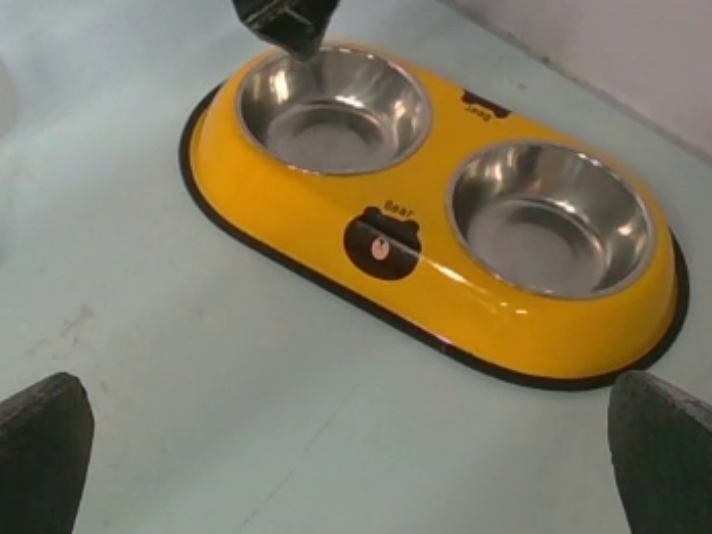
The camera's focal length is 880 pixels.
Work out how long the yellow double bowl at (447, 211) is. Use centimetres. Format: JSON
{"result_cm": 35.7}

